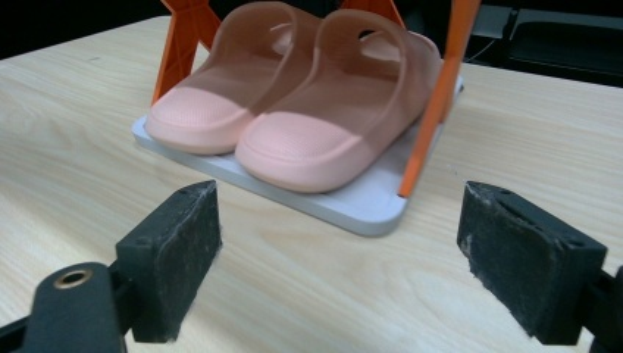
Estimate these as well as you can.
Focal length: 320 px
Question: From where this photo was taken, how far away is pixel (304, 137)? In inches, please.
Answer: Close to 7.9 in.

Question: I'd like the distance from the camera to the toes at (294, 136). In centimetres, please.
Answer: That's 20.3 cm.

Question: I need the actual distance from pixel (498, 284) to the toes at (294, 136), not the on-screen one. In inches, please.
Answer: 5.8 in

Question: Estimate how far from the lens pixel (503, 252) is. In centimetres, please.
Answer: The depth is 7.3 cm.

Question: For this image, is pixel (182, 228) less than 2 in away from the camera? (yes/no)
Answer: no

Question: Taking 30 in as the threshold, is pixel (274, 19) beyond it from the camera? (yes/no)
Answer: no

